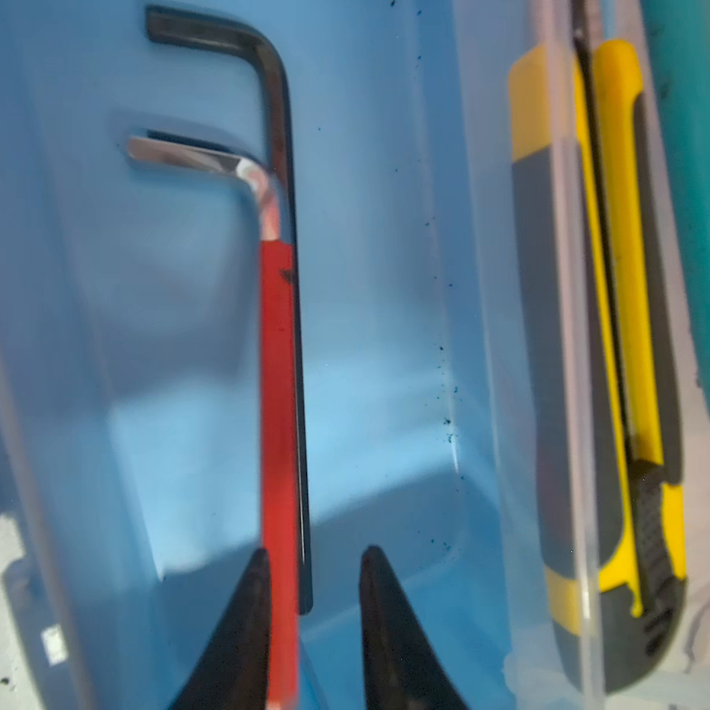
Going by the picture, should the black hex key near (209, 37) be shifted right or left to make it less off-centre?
Right
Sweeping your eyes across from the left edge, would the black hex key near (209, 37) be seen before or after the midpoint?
Before
